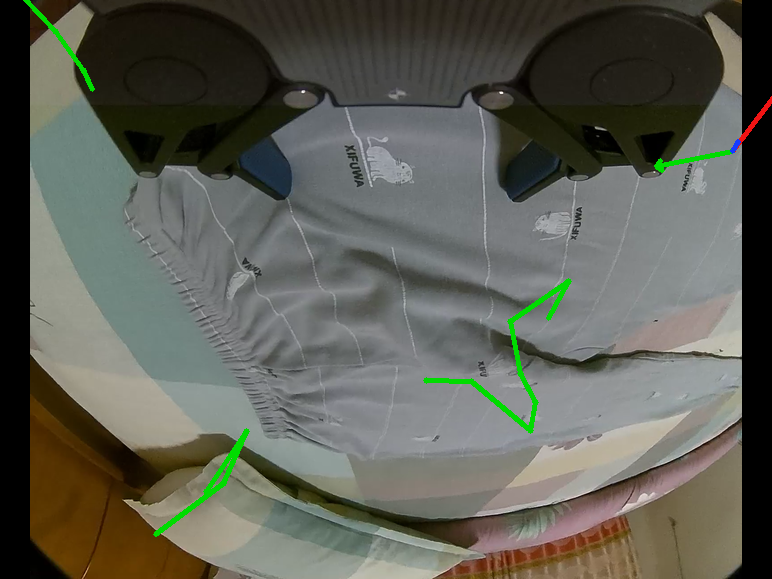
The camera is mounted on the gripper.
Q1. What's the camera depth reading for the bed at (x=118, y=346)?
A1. Roughly 22 centimetres from the viewpoint.

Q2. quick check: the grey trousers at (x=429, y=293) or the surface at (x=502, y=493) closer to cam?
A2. I'd say the grey trousers at (x=429, y=293).

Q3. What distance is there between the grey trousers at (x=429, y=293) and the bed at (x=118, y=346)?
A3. Just about 28 centimetres.

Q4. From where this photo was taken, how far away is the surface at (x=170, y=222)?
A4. Estimated at 14 centimetres.

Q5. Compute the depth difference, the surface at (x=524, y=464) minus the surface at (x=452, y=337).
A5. My estimate is 20 centimetres.

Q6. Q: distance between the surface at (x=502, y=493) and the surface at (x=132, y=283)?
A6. Just about 64 centimetres.

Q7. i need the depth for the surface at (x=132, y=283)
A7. About 17 centimetres.

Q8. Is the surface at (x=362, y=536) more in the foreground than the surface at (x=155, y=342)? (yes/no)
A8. no

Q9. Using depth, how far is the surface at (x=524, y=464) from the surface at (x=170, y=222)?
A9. About 49 centimetres, straight-line.

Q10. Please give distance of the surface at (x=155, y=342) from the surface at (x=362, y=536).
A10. About 48 centimetres apart.

